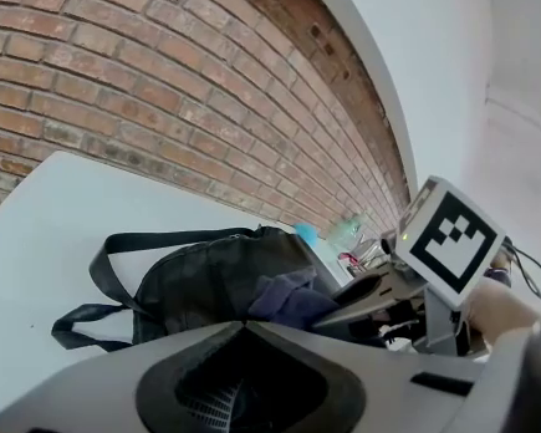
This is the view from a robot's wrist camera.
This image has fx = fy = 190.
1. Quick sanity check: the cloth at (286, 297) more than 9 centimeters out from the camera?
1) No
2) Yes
2
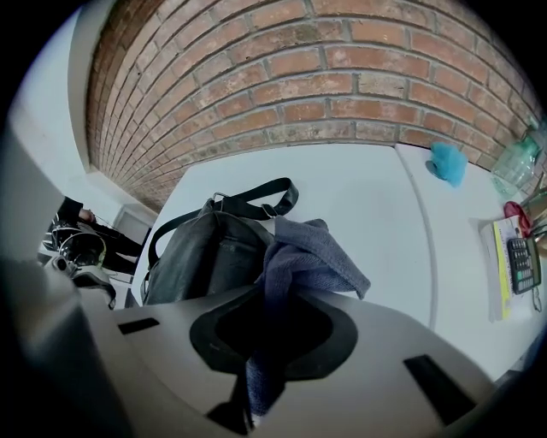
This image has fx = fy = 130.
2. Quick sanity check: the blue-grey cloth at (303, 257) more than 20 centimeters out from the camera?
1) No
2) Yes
1
